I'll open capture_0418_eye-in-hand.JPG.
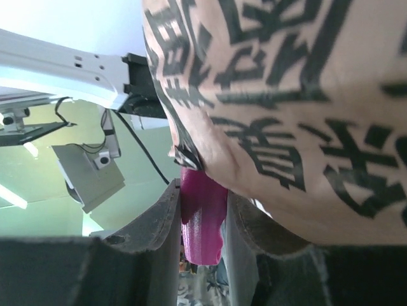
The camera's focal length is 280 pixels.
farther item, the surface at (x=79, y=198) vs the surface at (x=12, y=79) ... The surface at (x=79, y=198).
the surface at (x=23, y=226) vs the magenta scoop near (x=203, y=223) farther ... The surface at (x=23, y=226).
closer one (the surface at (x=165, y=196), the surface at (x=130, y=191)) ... The surface at (x=165, y=196).
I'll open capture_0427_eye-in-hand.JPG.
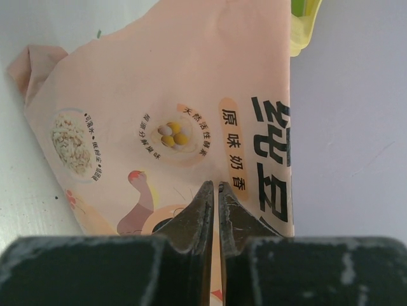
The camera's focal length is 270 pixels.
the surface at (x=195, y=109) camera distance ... 6 in.
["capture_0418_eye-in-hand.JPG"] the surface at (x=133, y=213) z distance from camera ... 83 in.
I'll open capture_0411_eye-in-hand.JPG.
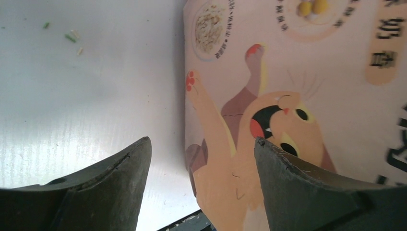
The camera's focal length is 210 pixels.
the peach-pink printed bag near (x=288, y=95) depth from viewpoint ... 4 in.
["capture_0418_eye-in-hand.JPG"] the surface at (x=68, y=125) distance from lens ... 36 in.
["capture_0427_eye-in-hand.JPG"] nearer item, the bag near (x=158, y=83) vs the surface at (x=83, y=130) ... The bag near (x=158, y=83).
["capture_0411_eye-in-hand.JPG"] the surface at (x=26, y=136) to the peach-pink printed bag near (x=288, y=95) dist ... 7 in.
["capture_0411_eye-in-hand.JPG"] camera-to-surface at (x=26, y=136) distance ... 6 in.
